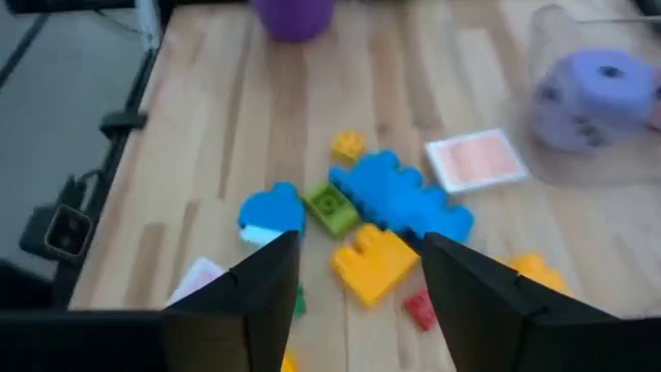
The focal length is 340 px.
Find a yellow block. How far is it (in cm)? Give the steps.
Position in the image: (374, 262)
Edge pixels: (346, 287), (397, 237)
Size in pixels = √((397 − 346)² + (287 − 237)²) = 71 px
True size ≈ 6.6 cm
Depth = focal length × true size / size in pixels = 340 × 6.6 / 71 = 31.6 cm
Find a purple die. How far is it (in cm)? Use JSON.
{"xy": [599, 98], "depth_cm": 31.6}
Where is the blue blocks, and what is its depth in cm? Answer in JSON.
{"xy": [398, 196], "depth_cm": 33.5}
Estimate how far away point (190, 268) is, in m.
0.341
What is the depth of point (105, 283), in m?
0.337
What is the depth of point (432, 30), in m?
0.503
